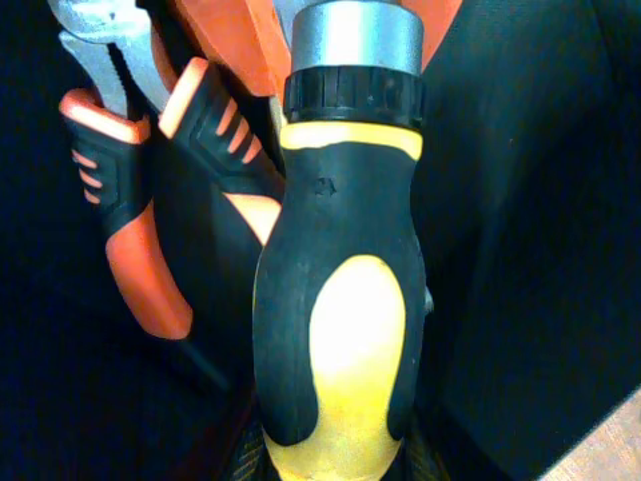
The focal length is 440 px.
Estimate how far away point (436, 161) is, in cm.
14.9
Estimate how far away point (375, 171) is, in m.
0.073
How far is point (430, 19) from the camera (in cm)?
11.6
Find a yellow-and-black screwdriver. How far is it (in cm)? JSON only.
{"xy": [341, 273], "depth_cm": 7.2}
